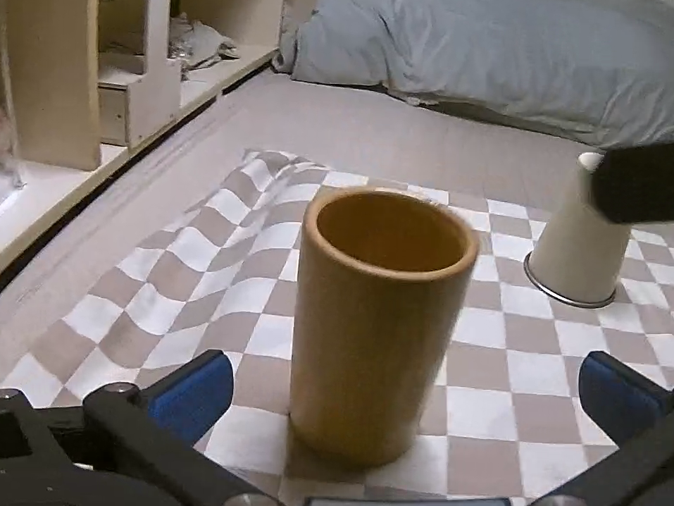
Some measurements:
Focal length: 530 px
**How wide must the gripper open to fit around the brown bamboo cup at (373, 311)?
A. 11.9 centimetres B. 6.4 centimetres**
B. 6.4 centimetres

**In this picture, how far from the camera is the brown bamboo cup at (373, 311)?
A. 18.9 centimetres B. 38.5 centimetres**
A. 18.9 centimetres

**Say the depth of the grey duvet.
A. 71.0 centimetres B. 101.5 centimetres**
B. 101.5 centimetres

